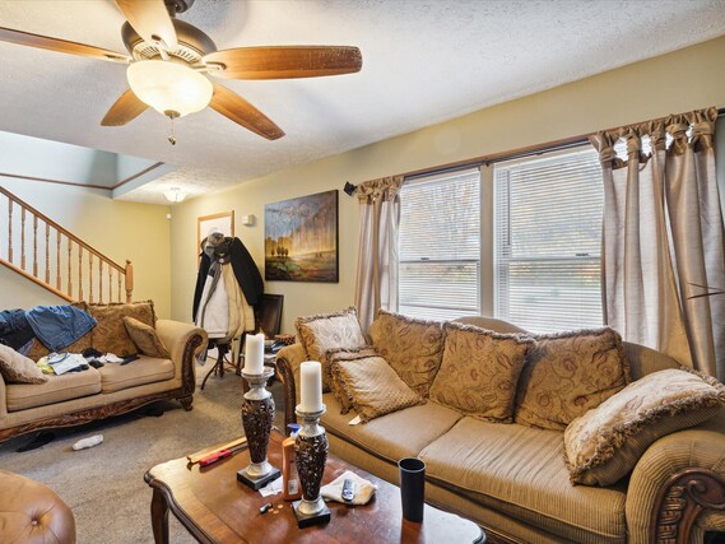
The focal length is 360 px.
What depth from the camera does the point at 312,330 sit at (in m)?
2.50

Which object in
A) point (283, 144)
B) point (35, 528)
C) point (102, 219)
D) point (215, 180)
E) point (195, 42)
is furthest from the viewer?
point (102, 219)

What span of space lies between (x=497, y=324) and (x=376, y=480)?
140cm

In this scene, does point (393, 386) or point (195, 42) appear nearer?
point (195, 42)

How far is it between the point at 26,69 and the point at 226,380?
3296mm

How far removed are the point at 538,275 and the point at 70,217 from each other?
6.26 meters

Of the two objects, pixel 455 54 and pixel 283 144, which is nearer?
pixel 455 54

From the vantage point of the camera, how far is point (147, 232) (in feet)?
19.5

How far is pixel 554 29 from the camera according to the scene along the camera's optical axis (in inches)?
69.9

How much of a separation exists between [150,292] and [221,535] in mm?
5796

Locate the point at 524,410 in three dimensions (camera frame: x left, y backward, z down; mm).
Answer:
(-873, -2003, 753)

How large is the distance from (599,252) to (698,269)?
0.47 meters

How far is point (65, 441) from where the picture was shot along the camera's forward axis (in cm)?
266

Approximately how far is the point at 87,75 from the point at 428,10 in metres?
1.95

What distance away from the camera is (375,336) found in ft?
8.89

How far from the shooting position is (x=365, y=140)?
3.24m

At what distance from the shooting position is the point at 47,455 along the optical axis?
8.02 feet

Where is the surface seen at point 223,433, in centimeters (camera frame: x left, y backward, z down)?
(109, -279, 126)

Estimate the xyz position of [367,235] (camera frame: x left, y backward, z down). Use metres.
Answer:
(-0.04, -3.20, -0.33)

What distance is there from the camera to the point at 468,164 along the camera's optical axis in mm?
2726

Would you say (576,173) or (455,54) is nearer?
(455,54)

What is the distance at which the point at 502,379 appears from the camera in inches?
79.3

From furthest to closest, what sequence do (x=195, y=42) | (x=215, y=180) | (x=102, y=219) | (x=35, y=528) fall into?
(x=102, y=219) → (x=215, y=180) → (x=195, y=42) → (x=35, y=528)
